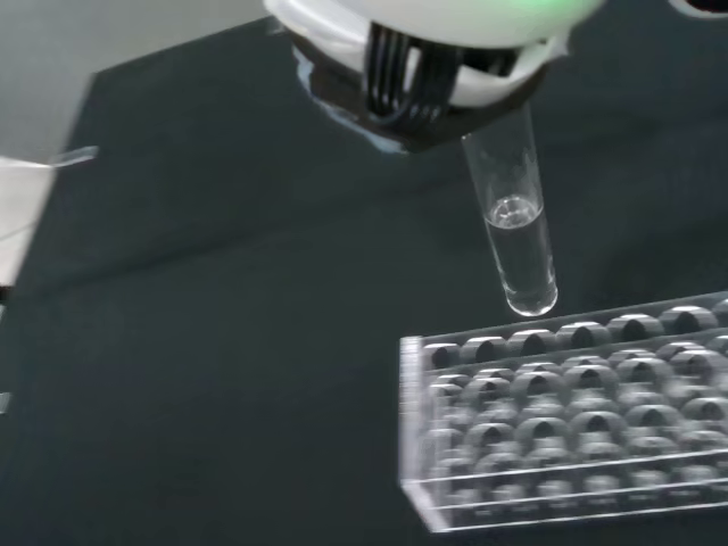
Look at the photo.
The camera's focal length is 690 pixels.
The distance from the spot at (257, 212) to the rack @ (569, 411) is 31 cm.
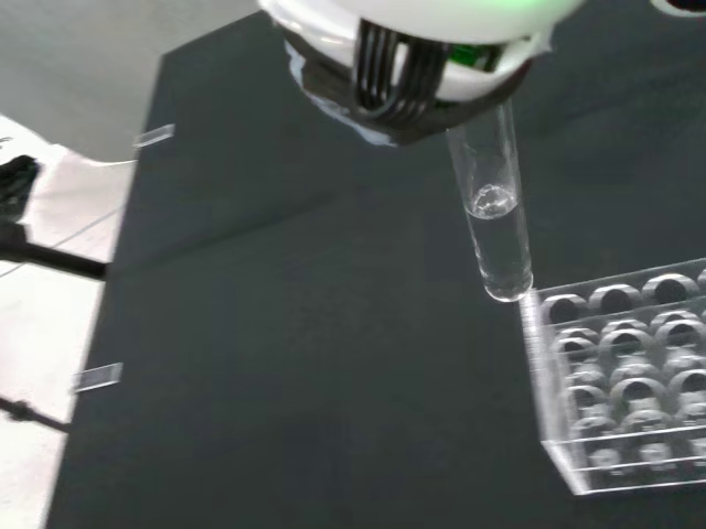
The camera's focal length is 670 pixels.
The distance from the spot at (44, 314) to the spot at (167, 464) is 141 cm.
